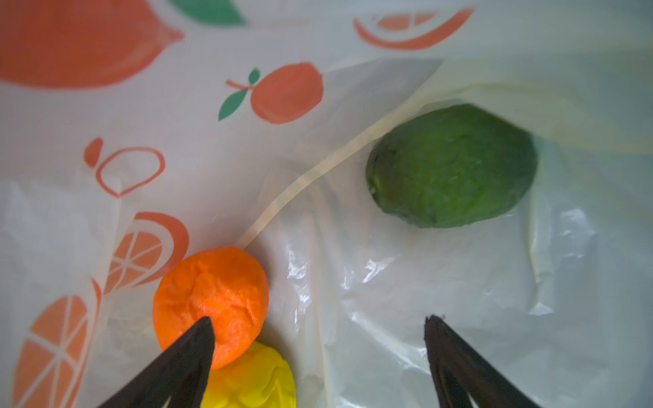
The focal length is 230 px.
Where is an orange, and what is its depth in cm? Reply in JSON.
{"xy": [216, 285], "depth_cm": 13.7}
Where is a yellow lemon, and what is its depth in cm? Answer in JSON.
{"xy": [252, 383], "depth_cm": 15.0}
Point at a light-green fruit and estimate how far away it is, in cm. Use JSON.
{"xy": [450, 170], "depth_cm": 10.5}
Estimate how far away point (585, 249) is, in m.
0.132
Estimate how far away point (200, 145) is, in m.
0.195
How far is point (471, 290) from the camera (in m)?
0.148
